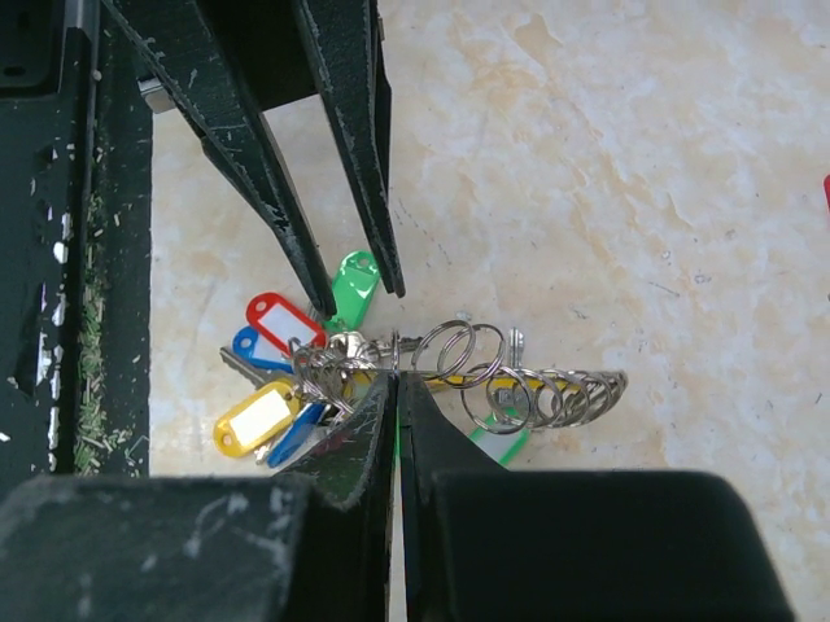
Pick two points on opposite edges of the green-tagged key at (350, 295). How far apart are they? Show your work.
Physical size ~ 4.6 cm
Endpoints: (337, 329), (367, 252)
Size in the image = sqrt((367 - 337)**2 + (329 - 252)**2) = 83 px
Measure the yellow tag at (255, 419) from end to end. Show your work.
Physical size ~ 4.4 cm
Endpoints: (217, 447), (291, 395)
Size in the image = sqrt((291 - 217)**2 + (447 - 395)**2) = 90 px
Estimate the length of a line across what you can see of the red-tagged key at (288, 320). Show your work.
Physical size ~ 2.1 cm
Endpoints: (272, 342), (297, 309)
Size in the image = sqrt((297 - 272)**2 + (342 - 309)**2) = 41 px
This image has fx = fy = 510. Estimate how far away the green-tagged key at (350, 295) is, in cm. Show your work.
Depth = focal length * physical size / size in the image = 510 * 4.6 / 83 = 28.3 cm
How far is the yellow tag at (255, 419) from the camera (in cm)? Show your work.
Depth = focal length * physical size / size in the image = 510 * 4.4 / 90 = 24.9 cm
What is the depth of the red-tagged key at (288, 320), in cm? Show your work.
Depth = focal length * physical size / size in the image = 510 * 2.1 / 41 = 26.1 cm
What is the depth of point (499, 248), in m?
0.29
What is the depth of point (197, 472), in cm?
24.4
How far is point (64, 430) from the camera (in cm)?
24.8
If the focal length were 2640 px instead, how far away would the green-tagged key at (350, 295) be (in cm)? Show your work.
Depth = focal length * physical size / size in the image = 2640 * 4.6 / 83 = 146.3 cm
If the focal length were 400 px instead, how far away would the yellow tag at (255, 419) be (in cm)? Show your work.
Depth = focal length * physical size / size in the image = 400 * 4.4 / 90 = 19.6 cm
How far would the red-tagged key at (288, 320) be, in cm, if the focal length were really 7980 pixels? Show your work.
Depth = focal length * physical size / size in the image = 7980 * 2.1 / 41 = 408.7 cm
